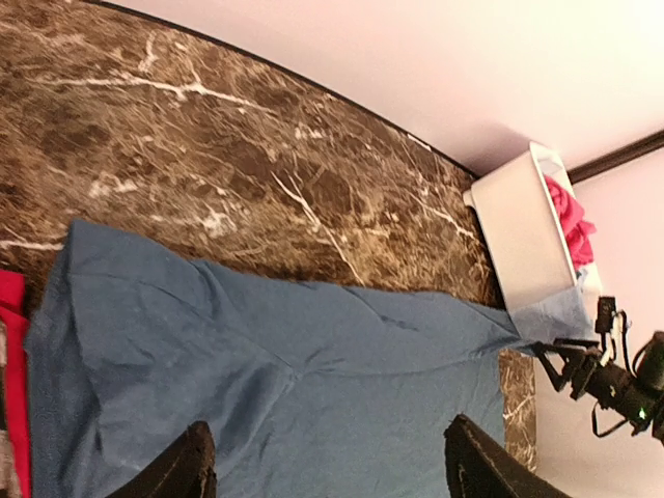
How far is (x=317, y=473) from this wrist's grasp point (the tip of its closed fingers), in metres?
0.276

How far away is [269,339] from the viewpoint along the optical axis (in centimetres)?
30.9

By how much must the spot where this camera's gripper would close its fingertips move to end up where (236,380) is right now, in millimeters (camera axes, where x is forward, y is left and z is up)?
(190, 76, -56)

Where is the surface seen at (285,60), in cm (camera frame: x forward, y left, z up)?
(46.1, 5.4, 27.2)

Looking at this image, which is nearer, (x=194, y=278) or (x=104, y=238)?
(x=104, y=238)

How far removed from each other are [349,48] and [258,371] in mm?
423

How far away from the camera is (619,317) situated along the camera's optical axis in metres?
0.376

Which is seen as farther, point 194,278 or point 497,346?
point 497,346

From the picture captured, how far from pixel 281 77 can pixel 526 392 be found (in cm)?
73.3

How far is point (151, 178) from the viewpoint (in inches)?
11.77

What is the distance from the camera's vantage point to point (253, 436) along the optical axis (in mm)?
267

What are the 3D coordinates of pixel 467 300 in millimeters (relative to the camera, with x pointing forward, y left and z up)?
(528, -227, -79)

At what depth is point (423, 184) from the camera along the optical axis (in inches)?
22.25

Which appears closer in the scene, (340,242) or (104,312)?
(104,312)

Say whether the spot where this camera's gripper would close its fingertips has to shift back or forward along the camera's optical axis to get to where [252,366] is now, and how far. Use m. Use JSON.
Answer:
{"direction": "forward", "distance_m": 0.199}

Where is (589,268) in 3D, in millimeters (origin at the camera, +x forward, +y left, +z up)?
(646, -600, -40)

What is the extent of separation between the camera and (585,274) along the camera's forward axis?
0.644 metres

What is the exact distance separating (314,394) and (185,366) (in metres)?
0.136

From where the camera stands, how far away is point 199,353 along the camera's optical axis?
10.87 inches

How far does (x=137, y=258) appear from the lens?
24.5 cm

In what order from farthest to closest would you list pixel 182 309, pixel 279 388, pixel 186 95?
pixel 186 95, pixel 279 388, pixel 182 309

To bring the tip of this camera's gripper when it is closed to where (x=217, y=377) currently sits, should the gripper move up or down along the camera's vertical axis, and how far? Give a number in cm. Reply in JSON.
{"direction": "down", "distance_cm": 5.2}

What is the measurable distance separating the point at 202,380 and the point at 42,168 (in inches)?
9.10

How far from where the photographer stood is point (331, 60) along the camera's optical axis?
1.516 feet

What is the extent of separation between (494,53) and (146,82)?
0.465 metres

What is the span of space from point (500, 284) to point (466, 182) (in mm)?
219

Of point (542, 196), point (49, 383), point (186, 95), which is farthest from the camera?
point (542, 196)
